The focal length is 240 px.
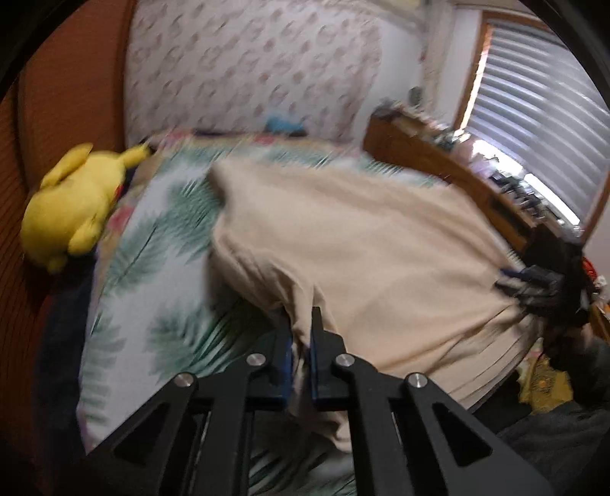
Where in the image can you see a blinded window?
(541, 126)

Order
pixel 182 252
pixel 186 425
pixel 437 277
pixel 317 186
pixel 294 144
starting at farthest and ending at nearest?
pixel 294 144, pixel 317 186, pixel 437 277, pixel 182 252, pixel 186 425

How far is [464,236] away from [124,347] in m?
0.434

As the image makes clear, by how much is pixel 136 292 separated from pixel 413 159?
196.9cm

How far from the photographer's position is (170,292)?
6.42 inches

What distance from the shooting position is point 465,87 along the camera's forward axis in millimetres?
1281

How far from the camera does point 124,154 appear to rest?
51.6 centimetres

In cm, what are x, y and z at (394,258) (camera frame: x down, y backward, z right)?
(0.5, -23.2, 9.6)

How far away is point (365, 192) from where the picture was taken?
33.8 centimetres

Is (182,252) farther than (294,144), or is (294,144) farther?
(294,144)

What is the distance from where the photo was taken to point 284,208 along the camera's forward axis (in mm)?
249

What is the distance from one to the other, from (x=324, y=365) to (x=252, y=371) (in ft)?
0.084

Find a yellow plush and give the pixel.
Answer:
(73,202)

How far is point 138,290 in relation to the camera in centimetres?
15.5

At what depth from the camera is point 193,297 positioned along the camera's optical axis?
0.165 meters

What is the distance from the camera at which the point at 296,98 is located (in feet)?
5.802

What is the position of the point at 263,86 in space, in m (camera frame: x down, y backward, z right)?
(-1.432, -1.619, -0.338)

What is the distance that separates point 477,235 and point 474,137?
1.675m

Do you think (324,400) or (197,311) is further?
(197,311)
